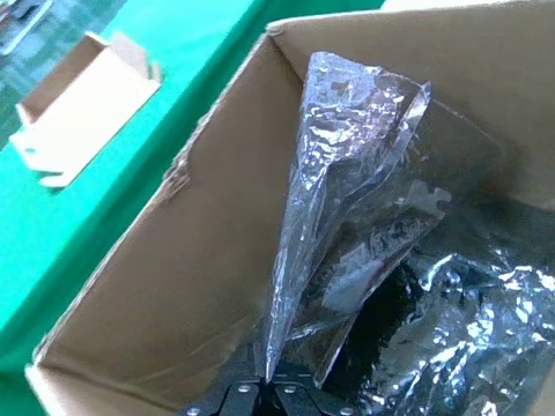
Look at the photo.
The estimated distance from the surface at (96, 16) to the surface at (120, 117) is 4.31 metres.
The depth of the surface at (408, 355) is 0.28 metres.
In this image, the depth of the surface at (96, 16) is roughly 4.38 metres.
